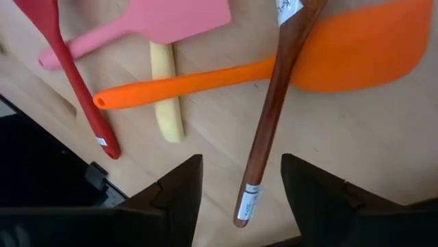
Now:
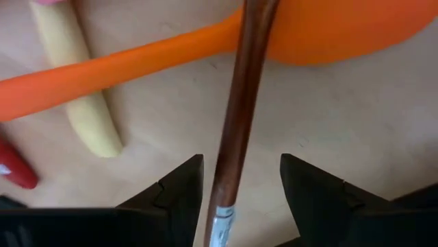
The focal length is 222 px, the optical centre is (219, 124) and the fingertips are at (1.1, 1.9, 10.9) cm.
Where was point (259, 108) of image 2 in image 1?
[285, 118]
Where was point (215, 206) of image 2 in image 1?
[246, 183]
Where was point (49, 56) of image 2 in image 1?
[153, 73]
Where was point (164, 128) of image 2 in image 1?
[216, 126]
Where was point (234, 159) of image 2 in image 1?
[262, 150]
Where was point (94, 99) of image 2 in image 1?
[173, 101]
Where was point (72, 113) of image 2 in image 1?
[158, 109]
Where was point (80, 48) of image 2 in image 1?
[171, 69]
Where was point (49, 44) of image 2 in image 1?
[154, 66]
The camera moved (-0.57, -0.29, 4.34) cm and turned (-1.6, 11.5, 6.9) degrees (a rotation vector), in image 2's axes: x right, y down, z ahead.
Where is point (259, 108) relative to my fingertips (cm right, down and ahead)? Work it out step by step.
Same point in image 1: (285, 118)
Lens distortion: small
Without the rotation = (285, 118) rotated by (1.6, -11.5, -6.9) degrees = (237, 107)
Shift in x = 237 - 259 = -22 px
Pixels from centre = 237 - 219 = 18 px
Depth = (focal length * move right - pixels from centre * move ahead) / shift = (222 * (-0.57) - 18 * 4.34) / (-22) = (-126.54 - 78.12) / (-22) = -204.66 / (-22) = 9.3 cm
Right of the camera = (x - centre x) * depth / focal length = (259 - 219) * 9.3 / 222 = 1.7 cm
Down from the camera = (y - centre y) * depth / focal length = (108 - 124) * 9.3 / 222 = -0.7 cm
From the fingertips = (right, down, depth) - fingertips = (1.7, -0.7, 9.3) - (1.1, 1.9, 10.9) = (0.6, -2.6, -1.6) cm
Is that point where the fingertips would close? no
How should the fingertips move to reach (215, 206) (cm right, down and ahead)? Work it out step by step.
Same point in image 1: (246, 183)
Lens distortion: small
Without the rotation = (246, 183) rotated by (1.6, -11.5, -6.9) degrees = (208, 175)
Shift in y = 175 - 206 = -31 px
Pixels from centre = 175 - 124 = 51 px
Depth = (focal length * move down - pixels from centre * move ahead) / shift = (222 * (-0.29) - 51 * 4.34) / (-31) = (-64.38 - 221.34) / (-31) = -285.72 / (-31) = 9.2 cm
Right of the camera = (x - centre x) * depth / focal length = (215 - 219) * 9.2 / 222 = -0.2 cm
Down from the camera = (y - centre y) * depth / focal length = (206 - 124) * 9.2 / 222 = 3.4 cm
From the fingertips = (right, down, depth) - fingertips = (-0.2, 3.4, 9.2) - (1.1, 1.9, 10.9) = (-1.3, 1.5, -1.7) cm
Is that point where the fingertips would close? yes
